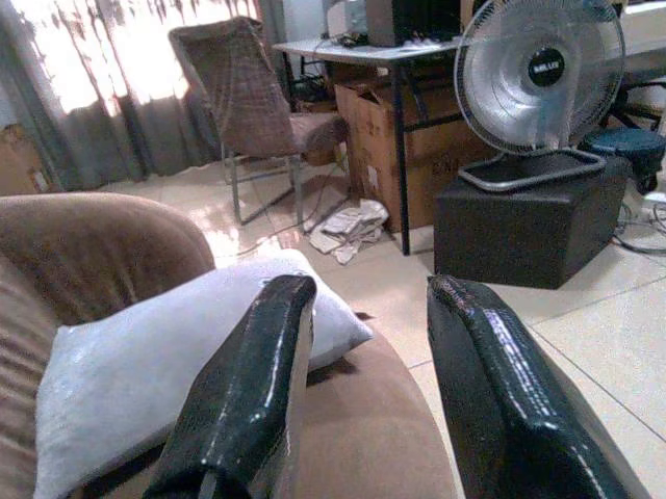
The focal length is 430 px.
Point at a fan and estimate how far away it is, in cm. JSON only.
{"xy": [539, 62], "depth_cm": 108.8}
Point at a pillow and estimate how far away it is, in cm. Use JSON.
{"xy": [121, 373], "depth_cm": 49.3}
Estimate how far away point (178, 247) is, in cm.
76.9
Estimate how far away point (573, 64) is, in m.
1.096
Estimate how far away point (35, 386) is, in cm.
55.3
